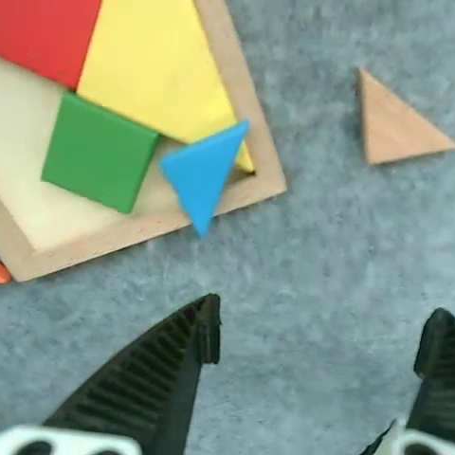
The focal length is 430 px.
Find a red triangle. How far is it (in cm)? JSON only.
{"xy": [31, 28], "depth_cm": 13.9}
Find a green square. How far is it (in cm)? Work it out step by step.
Position in the image: (99, 151)
Edge pixels: (52, 134), (145, 172)
Apparent size = sqrt((145 - 52)^2 + (172 - 134)^2) = 100 px
Actual size: about 3.5 cm
Depth = focal length * actual size / apparent size = 430 * 3.5 / 100 = 15.1 cm
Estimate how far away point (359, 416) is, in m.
0.228
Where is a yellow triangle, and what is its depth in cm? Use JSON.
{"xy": [154, 66], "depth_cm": 14.4}
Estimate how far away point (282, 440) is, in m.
0.236
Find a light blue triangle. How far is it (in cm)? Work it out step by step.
Position in the image: (202, 171)
Edge pixels: (167, 155), (226, 178)
Apparent size = sqrt((226 - 167)^2 + (178 - 155)^2) = 63 px
Actual size: about 2.2 cm
Depth = focal length * actual size / apparent size = 430 * 2.2 / 63 = 15.0 cm
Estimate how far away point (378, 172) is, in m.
0.169
